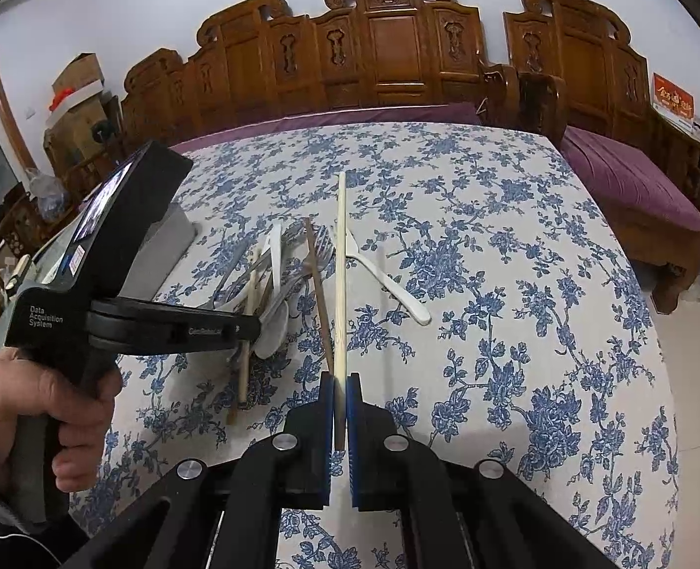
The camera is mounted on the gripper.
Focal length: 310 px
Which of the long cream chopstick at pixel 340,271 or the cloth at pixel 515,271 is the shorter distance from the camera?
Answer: The long cream chopstick
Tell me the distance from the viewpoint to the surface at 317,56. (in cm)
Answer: Approximately 104.3 cm
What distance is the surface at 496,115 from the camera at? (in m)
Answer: Approximately 0.670 m
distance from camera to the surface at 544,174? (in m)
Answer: Approximately 0.385 m
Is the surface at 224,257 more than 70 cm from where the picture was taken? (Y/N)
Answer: N
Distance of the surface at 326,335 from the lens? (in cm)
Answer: Approximately 24.3 cm
